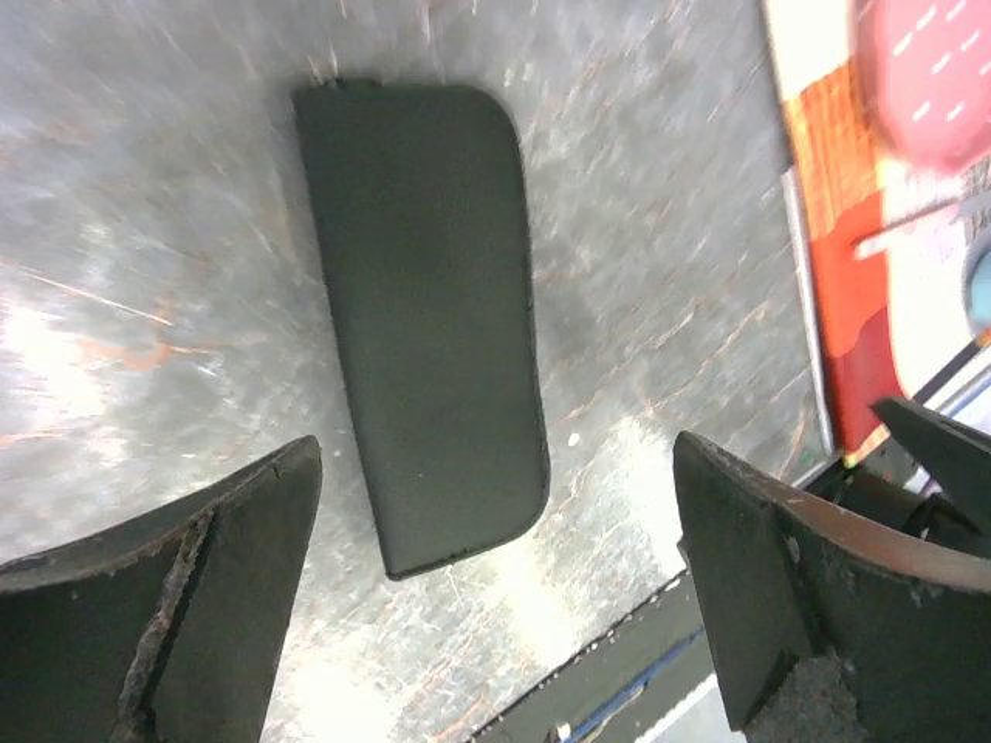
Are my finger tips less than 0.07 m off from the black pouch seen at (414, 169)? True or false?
False.
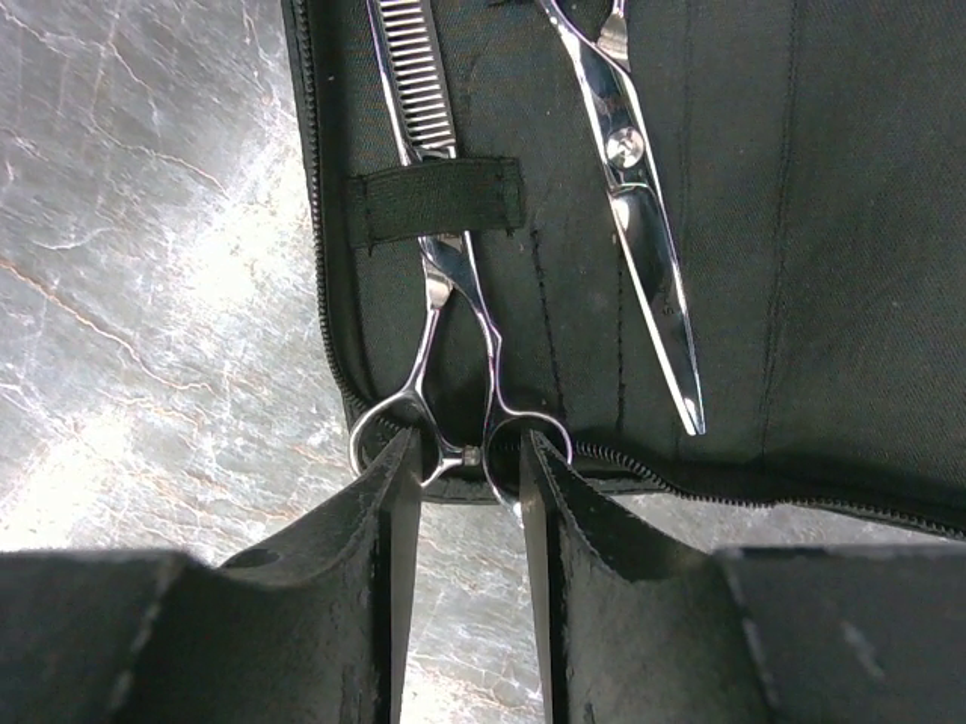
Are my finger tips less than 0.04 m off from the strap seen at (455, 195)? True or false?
False.
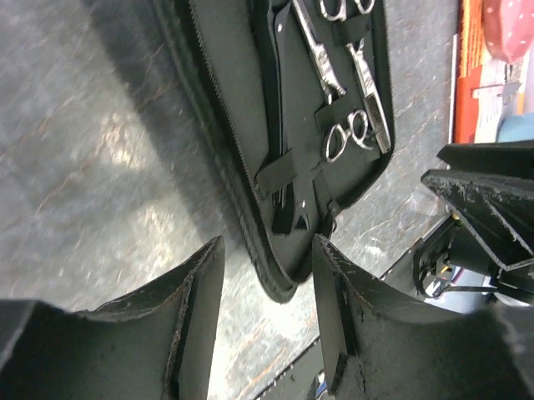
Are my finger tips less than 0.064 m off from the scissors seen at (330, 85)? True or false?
False.
